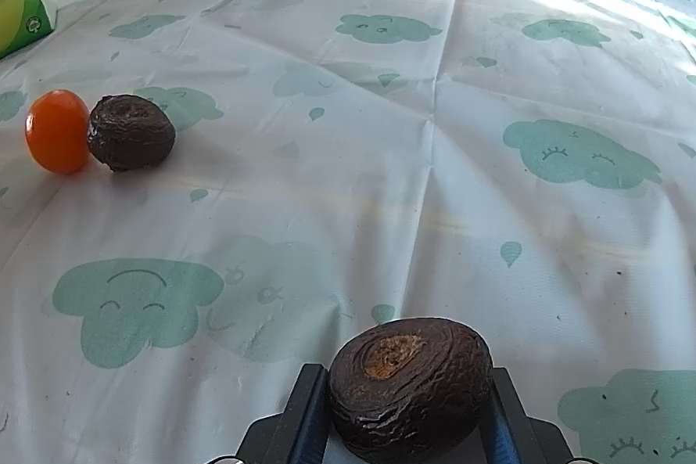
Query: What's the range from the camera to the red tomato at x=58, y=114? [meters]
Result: 0.165
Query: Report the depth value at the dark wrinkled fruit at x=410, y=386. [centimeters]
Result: 10.0
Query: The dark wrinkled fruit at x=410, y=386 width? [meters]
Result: 0.037
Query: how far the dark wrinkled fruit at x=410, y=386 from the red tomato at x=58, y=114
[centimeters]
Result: 18.8
